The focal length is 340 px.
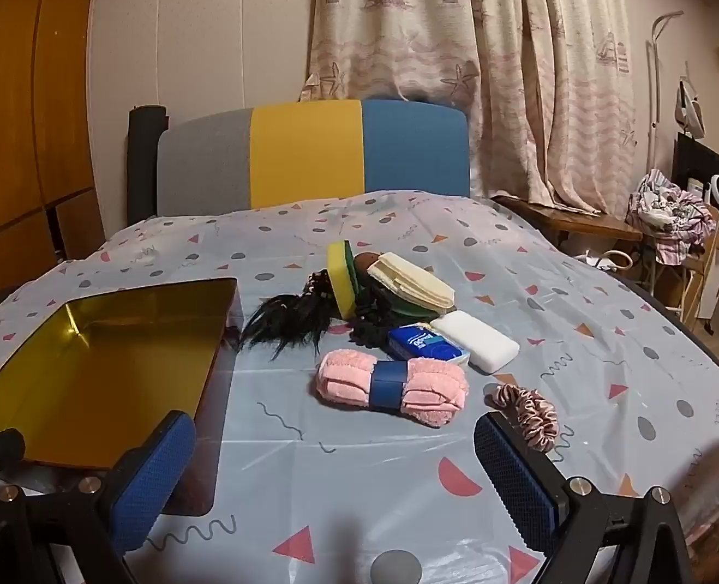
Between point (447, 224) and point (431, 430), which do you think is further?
point (447, 224)

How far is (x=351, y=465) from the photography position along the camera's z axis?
0.22m

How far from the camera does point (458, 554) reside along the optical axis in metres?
0.15

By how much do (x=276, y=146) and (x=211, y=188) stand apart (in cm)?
26.5

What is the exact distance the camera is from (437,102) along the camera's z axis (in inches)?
42.54

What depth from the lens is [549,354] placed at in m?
0.34

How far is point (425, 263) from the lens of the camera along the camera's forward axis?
575 millimetres

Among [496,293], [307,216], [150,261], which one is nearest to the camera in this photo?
[496,293]

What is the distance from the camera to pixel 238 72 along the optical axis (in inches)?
42.74

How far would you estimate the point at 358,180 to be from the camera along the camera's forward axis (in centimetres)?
105.3

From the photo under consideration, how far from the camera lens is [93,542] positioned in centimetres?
3.6

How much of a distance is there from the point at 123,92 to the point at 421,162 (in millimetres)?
1338

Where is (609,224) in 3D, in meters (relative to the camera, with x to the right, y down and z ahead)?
(0.942, -0.267, 0.986)

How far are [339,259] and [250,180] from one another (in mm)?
785

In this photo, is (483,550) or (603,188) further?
(603,188)

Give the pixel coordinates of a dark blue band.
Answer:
[391,384]

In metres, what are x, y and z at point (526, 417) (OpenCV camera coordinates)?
(0.138, 0.099, 0.236)

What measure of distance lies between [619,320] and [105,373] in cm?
70.7
